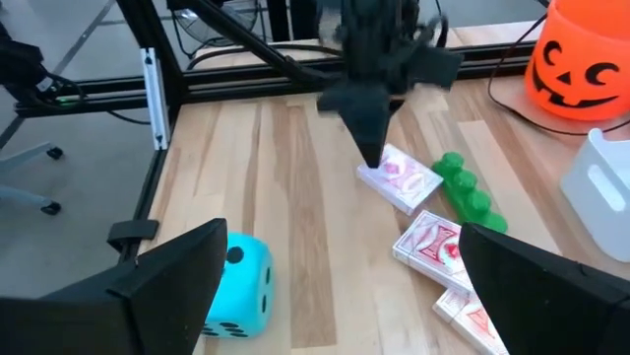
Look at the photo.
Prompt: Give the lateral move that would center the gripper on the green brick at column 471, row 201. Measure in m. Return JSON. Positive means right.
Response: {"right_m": 0.170}

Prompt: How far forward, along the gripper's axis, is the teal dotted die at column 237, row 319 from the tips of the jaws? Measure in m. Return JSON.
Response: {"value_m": 0.117}

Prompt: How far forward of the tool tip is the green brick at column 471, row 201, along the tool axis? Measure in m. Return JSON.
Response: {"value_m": 0.244}

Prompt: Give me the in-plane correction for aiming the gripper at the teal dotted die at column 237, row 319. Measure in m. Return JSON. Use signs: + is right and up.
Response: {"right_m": -0.078, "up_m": -0.153}

